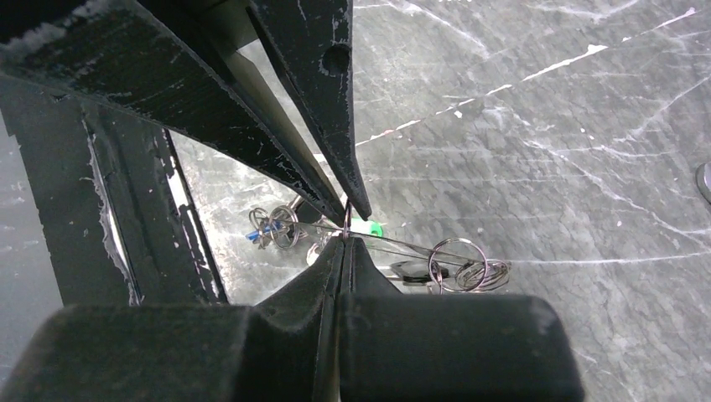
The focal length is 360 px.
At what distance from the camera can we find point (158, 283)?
300 millimetres

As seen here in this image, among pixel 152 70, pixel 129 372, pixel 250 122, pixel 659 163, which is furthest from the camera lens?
pixel 659 163

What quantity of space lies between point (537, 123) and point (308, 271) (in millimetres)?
319

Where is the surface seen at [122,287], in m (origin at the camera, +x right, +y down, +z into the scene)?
(-0.197, 0.073, 0.297)

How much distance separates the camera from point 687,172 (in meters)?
0.344

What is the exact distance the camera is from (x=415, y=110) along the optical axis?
344mm

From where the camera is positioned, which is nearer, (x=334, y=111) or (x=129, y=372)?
(x=129, y=372)

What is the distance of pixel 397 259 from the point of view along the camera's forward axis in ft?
1.034

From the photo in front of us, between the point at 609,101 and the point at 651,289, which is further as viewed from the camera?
the point at 609,101

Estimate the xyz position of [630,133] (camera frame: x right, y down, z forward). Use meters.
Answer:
(0.260, -0.064, 0.350)

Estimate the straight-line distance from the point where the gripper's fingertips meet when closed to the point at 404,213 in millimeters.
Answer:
180

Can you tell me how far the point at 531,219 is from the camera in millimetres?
328

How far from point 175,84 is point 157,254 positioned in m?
0.281

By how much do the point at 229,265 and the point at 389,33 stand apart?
0.876 ft

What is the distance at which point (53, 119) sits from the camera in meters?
0.321

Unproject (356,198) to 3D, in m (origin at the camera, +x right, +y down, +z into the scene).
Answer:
(-0.002, 0.000, 0.135)

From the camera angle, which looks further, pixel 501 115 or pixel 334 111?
pixel 501 115

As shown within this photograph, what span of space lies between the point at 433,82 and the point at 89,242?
33.6cm

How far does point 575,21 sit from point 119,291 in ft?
1.641

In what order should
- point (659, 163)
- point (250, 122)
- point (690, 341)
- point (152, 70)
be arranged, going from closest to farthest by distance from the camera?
point (152, 70) < point (250, 122) < point (690, 341) < point (659, 163)

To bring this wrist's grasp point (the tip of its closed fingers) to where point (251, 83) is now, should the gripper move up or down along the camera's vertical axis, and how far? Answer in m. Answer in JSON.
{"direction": "up", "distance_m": 0.050}

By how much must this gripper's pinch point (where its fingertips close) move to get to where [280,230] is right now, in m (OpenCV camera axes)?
(-0.065, 0.008, 0.167)

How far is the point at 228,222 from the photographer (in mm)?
316

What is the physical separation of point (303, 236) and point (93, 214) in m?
0.180

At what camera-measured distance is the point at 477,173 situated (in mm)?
334

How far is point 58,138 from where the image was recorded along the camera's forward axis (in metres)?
0.318

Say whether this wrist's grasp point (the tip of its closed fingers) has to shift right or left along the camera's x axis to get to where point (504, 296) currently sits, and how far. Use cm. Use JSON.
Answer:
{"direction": "right", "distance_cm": 1.9}
